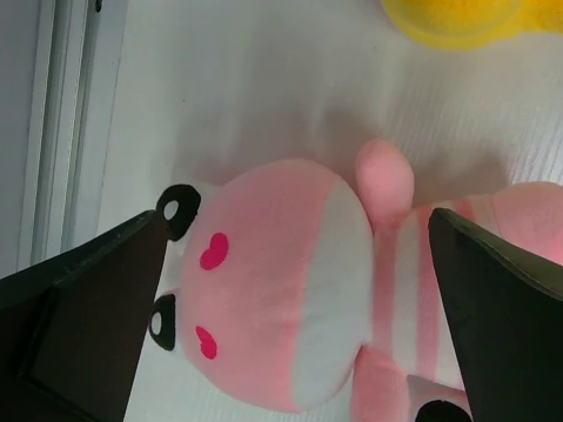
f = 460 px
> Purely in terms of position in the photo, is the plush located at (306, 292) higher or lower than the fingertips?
lower
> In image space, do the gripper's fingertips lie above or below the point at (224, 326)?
above
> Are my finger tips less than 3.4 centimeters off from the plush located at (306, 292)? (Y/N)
N
